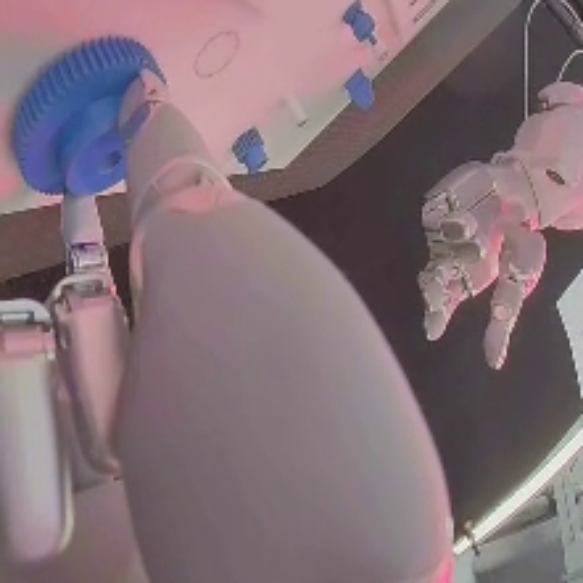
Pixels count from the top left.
Query: Which is the more faraway one, the spot at x=441, y=9 or the spot at x=317, y=222?
Result: The spot at x=317, y=222.
Query: Camera-wise, the spot at x=164, y=48 or the spot at x=46, y=43, which is closer?
Result: The spot at x=46, y=43.
Query: The spot at x=6, y=104 nearer to the lens than the spot at x=183, y=80?
Result: Yes.
Query: Say the depth of the spot at x=317, y=11. [mm] A rough figure will do.
Result: 165 millimetres.
